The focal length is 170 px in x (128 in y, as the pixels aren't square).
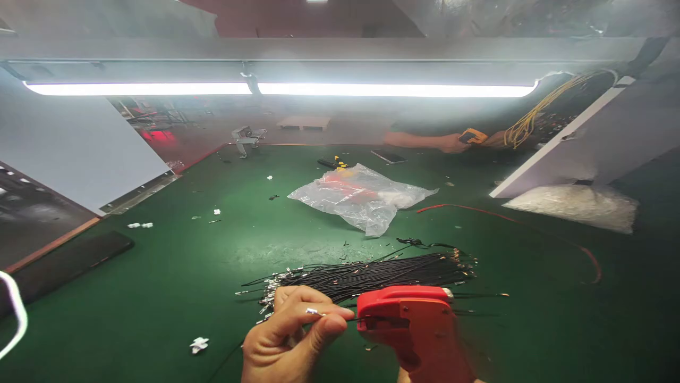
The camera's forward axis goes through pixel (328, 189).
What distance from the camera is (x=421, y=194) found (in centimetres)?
41.0

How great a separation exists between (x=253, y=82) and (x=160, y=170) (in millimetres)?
558

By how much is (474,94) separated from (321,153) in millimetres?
585

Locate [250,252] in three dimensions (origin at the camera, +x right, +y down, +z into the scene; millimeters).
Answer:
(-145, 155, 312)

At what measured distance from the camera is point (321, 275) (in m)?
0.266

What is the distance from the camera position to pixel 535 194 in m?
0.407

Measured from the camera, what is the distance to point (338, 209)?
34.1cm

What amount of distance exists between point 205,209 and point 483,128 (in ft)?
3.371

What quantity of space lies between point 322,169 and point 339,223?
12.00 inches

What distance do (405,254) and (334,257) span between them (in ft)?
0.426

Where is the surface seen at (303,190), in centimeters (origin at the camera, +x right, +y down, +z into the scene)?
(-6.2, 0.0, 41.5)

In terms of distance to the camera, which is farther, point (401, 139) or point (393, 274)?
point (401, 139)

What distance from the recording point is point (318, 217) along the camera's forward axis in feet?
1.298

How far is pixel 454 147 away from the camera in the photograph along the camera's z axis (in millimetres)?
660

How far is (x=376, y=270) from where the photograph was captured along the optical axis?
27.3 centimetres

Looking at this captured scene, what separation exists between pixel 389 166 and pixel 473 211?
323 mm

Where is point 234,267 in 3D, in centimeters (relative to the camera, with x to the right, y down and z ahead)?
(-16.1, 17.6, 28.8)

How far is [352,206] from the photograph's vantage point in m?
0.361

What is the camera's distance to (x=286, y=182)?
0.536 m
